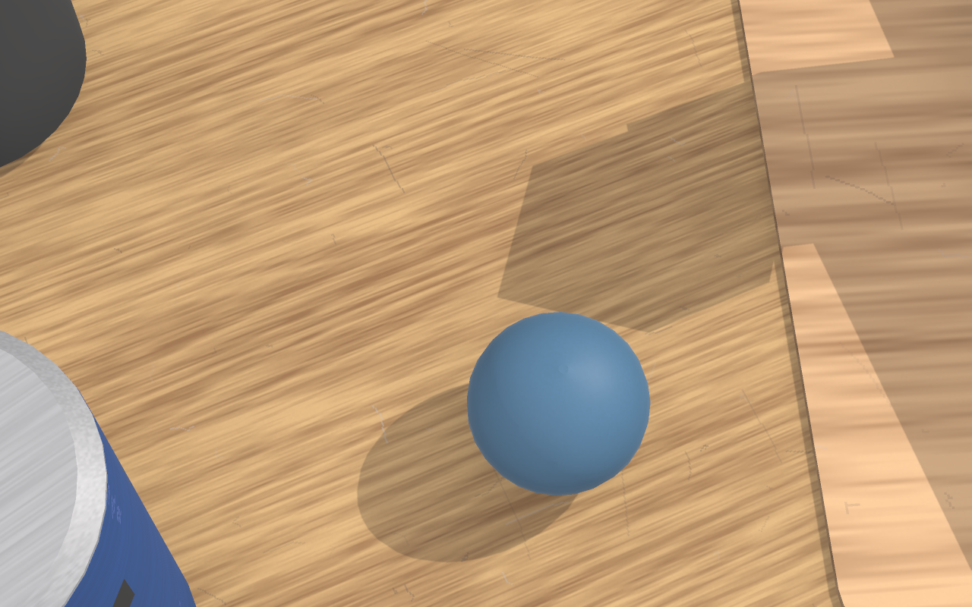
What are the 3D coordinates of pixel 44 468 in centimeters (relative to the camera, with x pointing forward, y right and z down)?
(27.9, -7.3, 2.7)

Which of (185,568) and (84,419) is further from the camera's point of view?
(185,568)

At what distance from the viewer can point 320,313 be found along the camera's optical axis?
42.5cm

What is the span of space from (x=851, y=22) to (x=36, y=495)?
27.6 centimetres

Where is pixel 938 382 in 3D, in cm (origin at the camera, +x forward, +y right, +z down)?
(41.7, 11.3, 2.0)

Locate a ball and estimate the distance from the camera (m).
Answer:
[558, 404], 0.371 m

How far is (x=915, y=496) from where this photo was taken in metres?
0.41

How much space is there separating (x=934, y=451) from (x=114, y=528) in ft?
0.69

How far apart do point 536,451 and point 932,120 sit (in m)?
0.15

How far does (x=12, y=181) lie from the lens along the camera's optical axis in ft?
1.44

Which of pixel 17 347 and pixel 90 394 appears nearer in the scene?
pixel 17 347

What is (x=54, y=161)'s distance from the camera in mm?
441

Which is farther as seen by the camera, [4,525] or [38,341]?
[38,341]

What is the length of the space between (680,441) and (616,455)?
38mm

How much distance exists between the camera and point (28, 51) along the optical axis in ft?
1.33

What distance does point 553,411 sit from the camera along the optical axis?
37.1cm

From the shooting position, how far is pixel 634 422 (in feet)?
1.25

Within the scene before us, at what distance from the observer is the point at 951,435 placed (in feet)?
1.35
